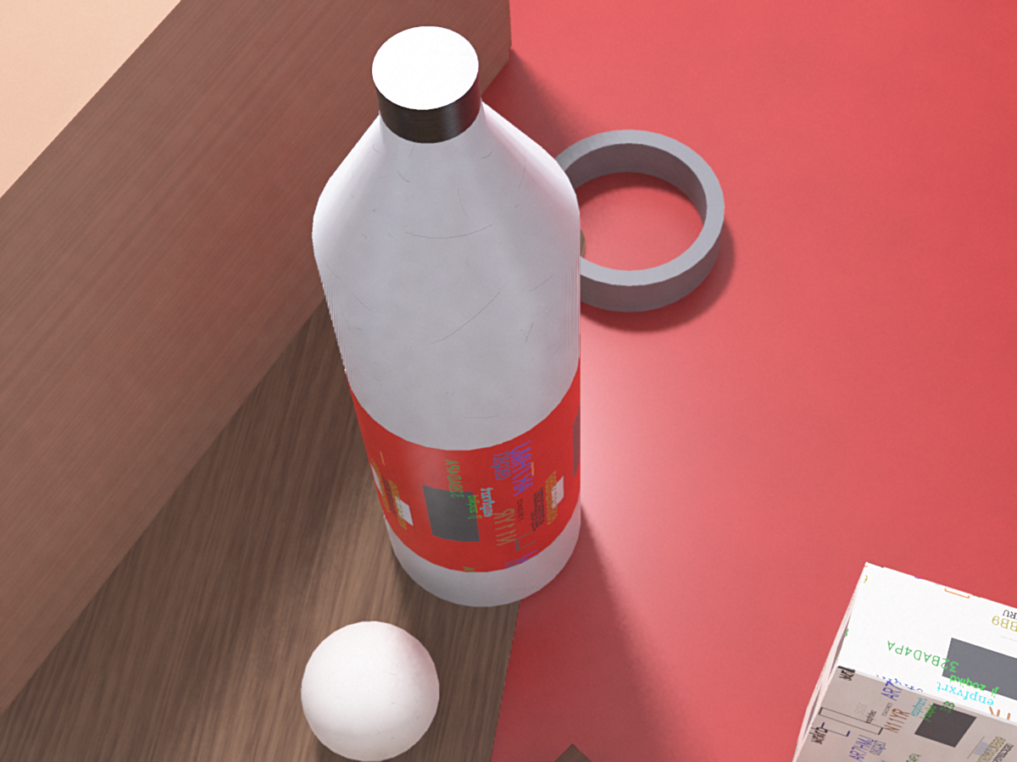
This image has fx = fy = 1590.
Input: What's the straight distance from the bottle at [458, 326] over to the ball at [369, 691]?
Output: 19.6 cm or so.
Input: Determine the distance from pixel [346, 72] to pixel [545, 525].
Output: Somewhere around 21.8 cm.
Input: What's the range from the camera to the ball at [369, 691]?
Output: I'd estimate 62.8 cm.
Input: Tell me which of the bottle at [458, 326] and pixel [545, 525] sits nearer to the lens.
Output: The bottle at [458, 326] is nearer.
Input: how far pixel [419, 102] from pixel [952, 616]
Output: approx 24.4 cm
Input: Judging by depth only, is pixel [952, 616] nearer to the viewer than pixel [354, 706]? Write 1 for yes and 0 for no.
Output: 1
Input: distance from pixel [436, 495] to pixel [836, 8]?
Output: It's about 41.4 cm.
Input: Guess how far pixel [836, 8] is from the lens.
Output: 86.4 cm, roughly.
